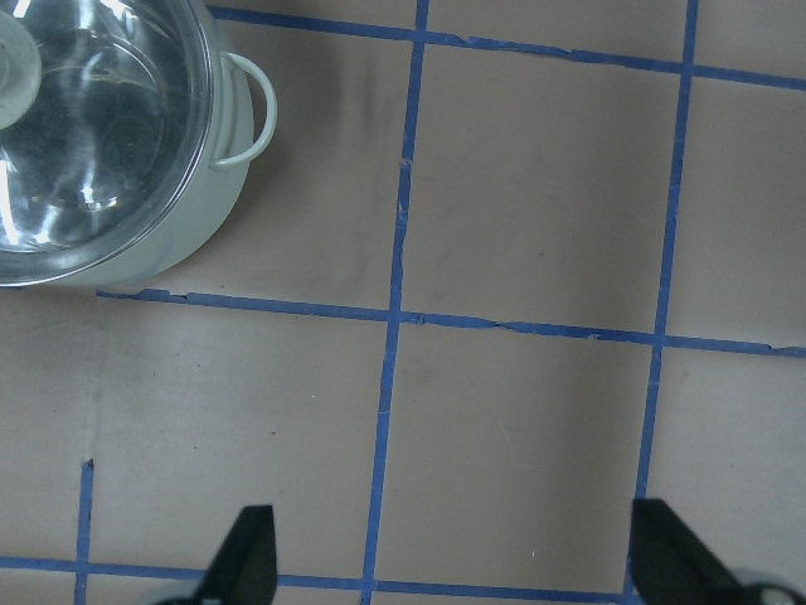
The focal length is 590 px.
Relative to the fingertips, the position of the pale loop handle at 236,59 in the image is higher.
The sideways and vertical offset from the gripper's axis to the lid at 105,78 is 0.216 meters left and 0.184 meters up.
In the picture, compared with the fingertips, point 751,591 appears lower.
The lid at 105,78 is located 0.377 meters from the end effector's fingertips.
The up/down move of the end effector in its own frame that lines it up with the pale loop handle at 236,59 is 0.188 meters up.
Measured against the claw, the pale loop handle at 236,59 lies left.
